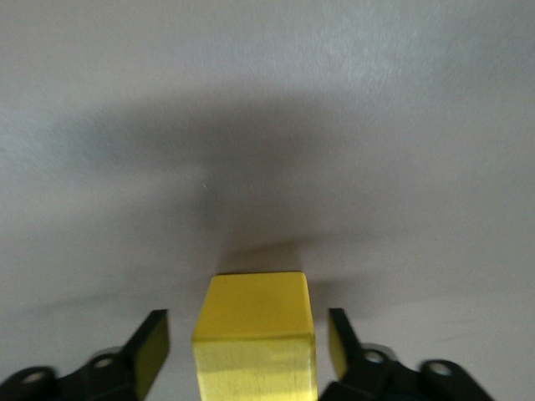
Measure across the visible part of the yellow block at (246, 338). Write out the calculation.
Physical size ~ 4.6 cm
Opposite edges: (192, 341), (313, 335)
Size in pixels = sqrt((313 - 192)**2 + (341 - 335)**2) = 121 px
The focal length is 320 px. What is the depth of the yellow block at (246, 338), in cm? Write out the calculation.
Depth = focal length * physical size / size in pixels = 320 * 4.6 / 121 = 12.2 cm
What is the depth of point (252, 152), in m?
0.153
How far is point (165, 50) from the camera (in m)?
0.141
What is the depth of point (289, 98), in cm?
14.5
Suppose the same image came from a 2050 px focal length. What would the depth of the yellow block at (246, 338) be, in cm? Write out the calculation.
Depth = focal length * physical size / size in pixels = 2050 * 4.6 / 121 = 77.9 cm
